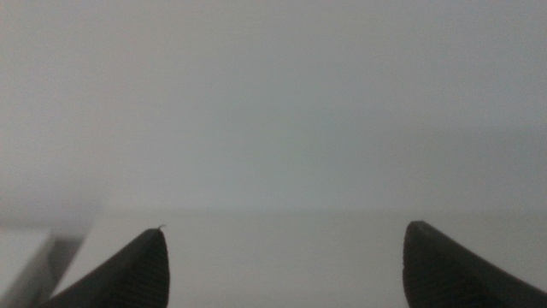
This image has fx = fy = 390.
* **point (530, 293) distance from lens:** 0.08 metres
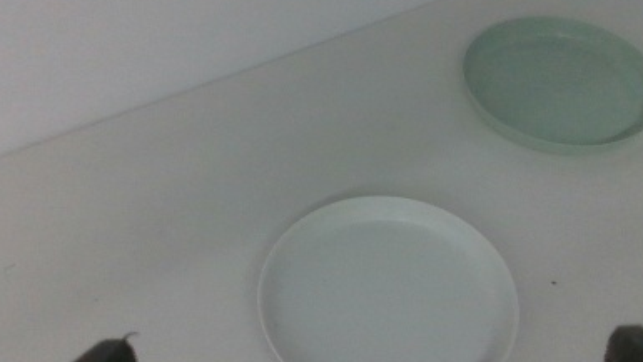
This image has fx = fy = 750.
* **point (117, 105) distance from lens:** 0.69 metres
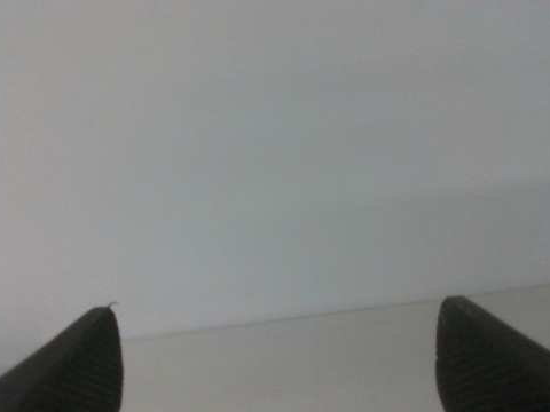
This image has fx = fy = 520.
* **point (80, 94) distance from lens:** 0.53 metres
